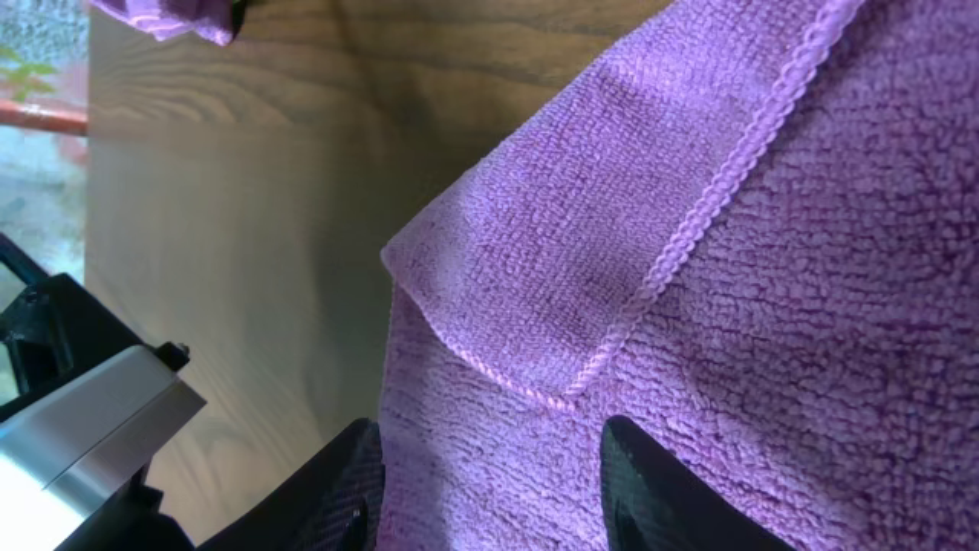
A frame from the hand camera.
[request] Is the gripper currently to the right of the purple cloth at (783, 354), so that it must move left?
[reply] No
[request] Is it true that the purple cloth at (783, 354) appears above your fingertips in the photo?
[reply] Yes
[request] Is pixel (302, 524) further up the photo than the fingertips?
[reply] No
